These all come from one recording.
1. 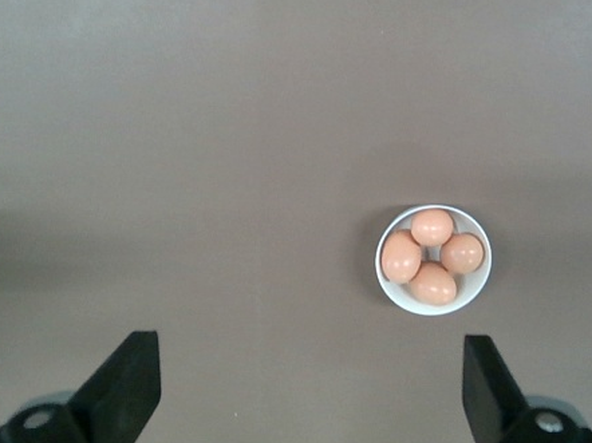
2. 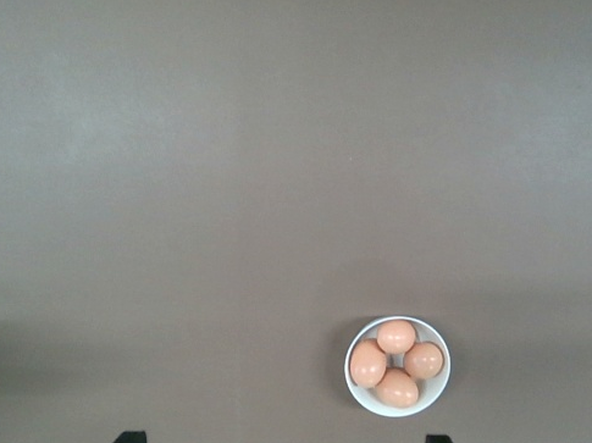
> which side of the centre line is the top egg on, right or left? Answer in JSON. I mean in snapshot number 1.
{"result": "right"}
